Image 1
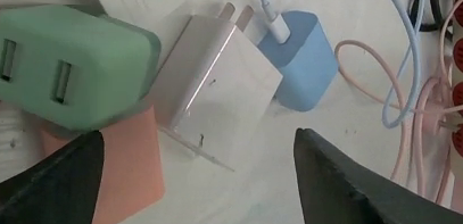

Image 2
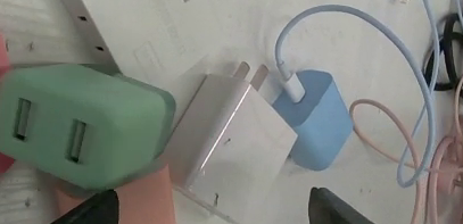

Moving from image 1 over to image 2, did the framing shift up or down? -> up
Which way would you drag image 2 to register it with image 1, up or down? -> up
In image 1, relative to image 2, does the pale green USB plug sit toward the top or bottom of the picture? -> top
